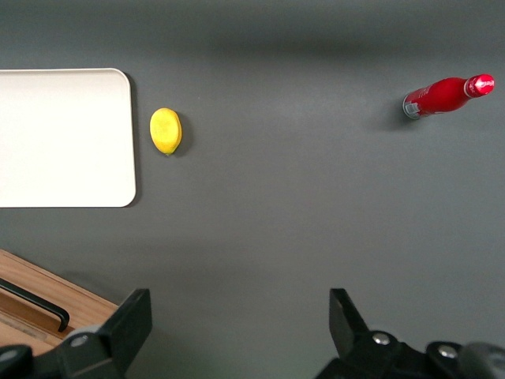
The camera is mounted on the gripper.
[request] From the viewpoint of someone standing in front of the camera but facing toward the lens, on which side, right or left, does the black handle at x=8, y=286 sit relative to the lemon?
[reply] right
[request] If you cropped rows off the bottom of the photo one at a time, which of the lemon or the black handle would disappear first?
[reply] the black handle
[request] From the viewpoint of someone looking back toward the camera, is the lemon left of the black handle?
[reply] yes
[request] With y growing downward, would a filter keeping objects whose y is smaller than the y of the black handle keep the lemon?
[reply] yes
